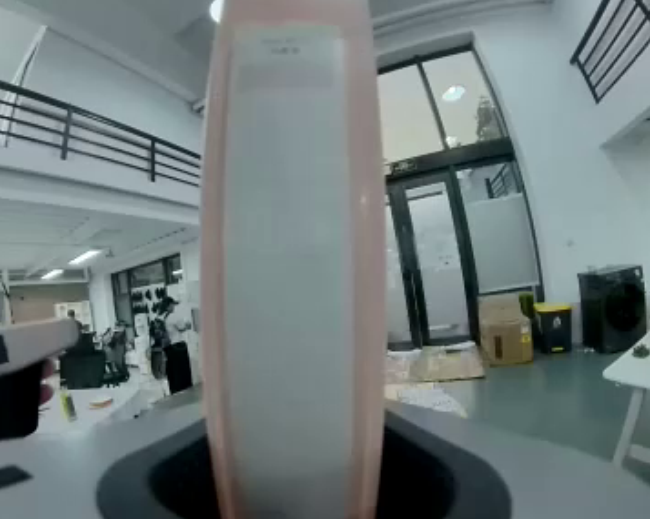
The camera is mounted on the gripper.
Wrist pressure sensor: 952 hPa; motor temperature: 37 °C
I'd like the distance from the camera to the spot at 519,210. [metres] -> 3.12 m
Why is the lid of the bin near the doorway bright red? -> The lid of that bin is actually yellow, not red.
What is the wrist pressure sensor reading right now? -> The wrist pressure sensor reads 952 hPa.
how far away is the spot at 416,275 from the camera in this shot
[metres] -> 3.58 m
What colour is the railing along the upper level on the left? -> The railing is black.
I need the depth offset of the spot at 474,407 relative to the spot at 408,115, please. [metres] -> -1.80 m
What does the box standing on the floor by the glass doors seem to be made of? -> Brown cardboard
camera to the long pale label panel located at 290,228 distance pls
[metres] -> 0.08 m
